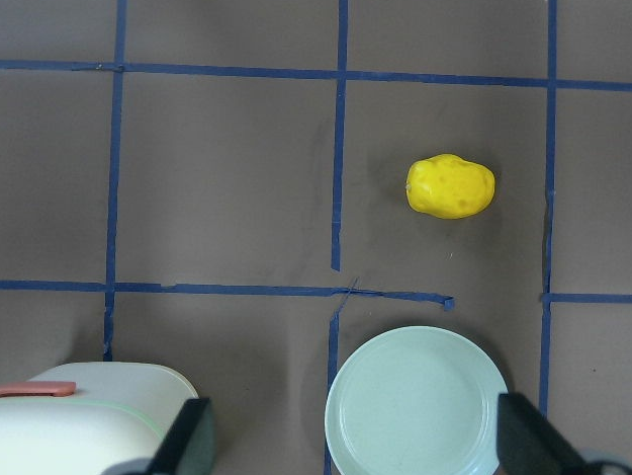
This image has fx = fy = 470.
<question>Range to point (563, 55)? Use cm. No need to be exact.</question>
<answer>52cm</answer>
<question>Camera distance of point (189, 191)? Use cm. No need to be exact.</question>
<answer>51cm</answer>
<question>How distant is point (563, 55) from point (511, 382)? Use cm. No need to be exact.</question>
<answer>37cm</answer>
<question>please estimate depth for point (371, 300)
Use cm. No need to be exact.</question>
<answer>52cm</answer>
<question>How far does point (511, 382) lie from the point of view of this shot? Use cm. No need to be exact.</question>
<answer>52cm</answer>
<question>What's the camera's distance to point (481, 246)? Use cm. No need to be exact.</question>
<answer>52cm</answer>
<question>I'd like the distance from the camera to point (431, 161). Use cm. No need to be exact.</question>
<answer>47cm</answer>
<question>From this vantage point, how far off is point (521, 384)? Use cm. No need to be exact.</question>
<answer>52cm</answer>
